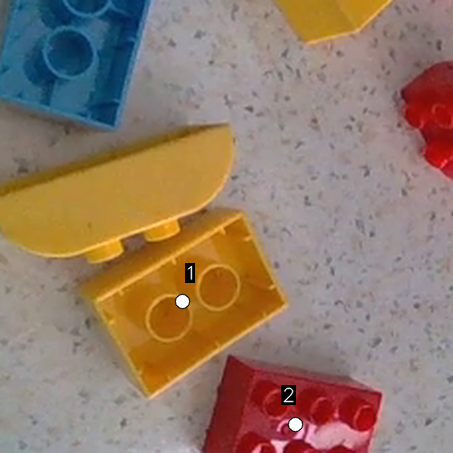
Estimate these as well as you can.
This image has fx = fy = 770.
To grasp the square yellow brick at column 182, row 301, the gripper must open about 4.6 centimeters.
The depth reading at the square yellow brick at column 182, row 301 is 20.8 centimeters.
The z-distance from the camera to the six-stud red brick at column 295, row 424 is 23.2 centimeters.
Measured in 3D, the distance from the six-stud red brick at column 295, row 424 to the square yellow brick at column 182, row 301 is 5.5 centimeters.
